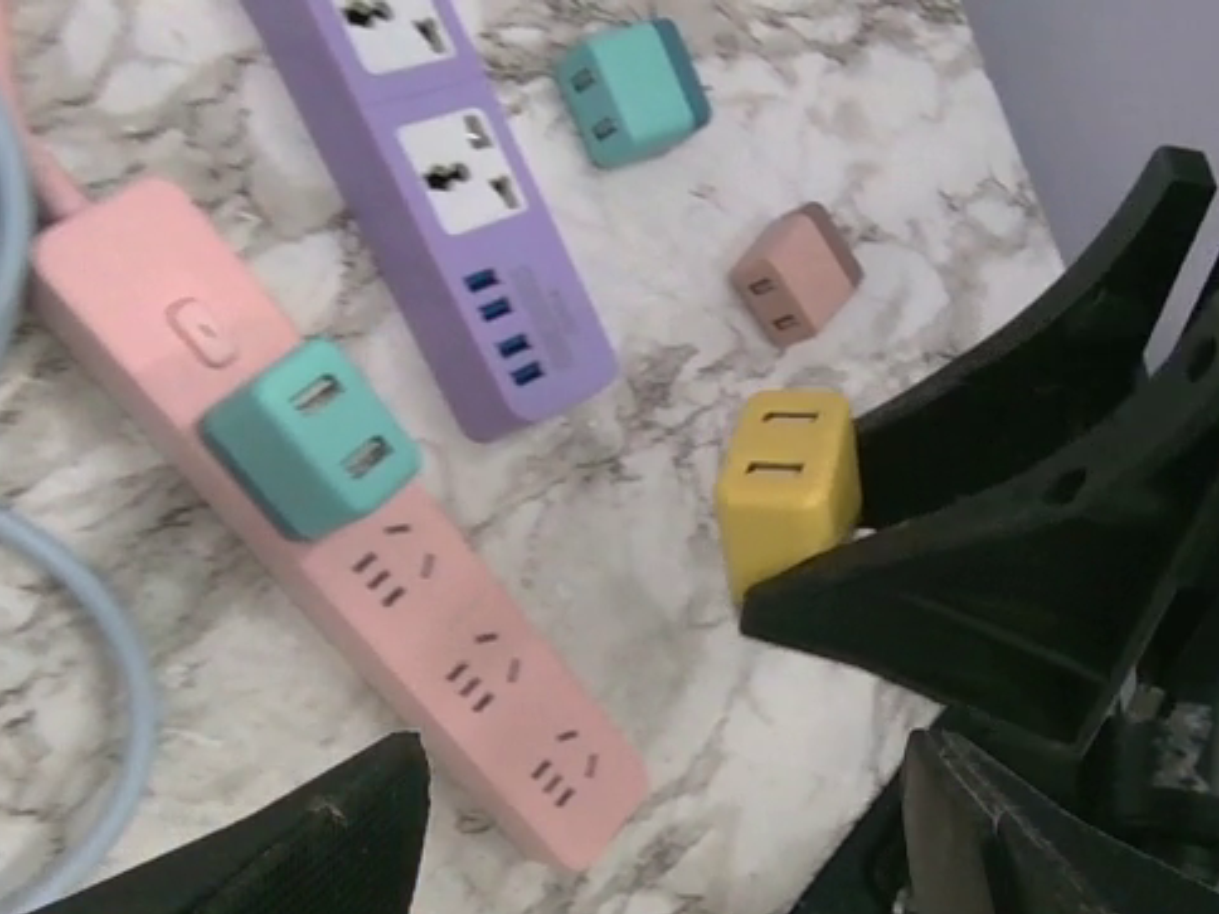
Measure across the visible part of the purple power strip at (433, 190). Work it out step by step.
True size ≈ 5.6 cm
Opposite edges: (360, 228), (517, 148)
Size in pixels = √((517 - 360)² + (228 - 148)²) = 176 px
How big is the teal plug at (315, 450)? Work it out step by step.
True size ≈ 3.8 cm
Opposite edges: (260, 378), (365, 515)
Size in pixels = √((365 - 260)² + (515 - 378)²) = 173 px
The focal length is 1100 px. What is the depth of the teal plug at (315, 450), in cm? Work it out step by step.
Distance = focal length · true size / size in pixels = 1100 · 3.8 / 173 = 24.2 cm
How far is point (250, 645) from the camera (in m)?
0.31
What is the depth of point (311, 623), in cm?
32.3
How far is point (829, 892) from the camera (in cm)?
46.0
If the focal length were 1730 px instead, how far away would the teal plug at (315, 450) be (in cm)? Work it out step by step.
Distance = focal length · true size / size in pixels = 1730 · 3.8 / 173 = 38.0 cm
